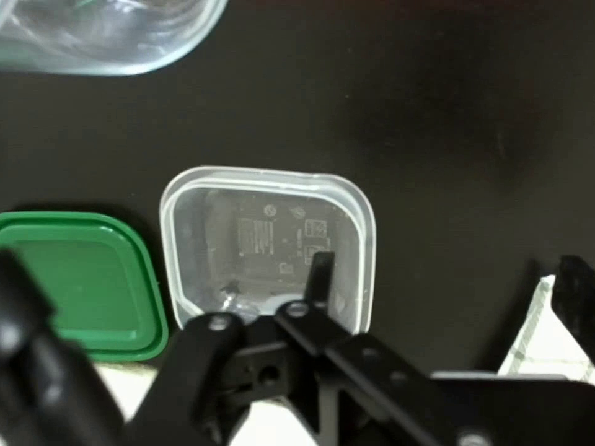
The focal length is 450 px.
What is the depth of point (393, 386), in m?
0.08
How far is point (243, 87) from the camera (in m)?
0.19
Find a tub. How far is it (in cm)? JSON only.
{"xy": [262, 230], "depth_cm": 21.6}
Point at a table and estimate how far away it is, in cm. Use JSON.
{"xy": [454, 167], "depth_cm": 19.6}
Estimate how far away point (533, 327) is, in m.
0.21
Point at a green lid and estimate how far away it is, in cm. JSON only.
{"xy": [77, 285], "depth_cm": 24.0}
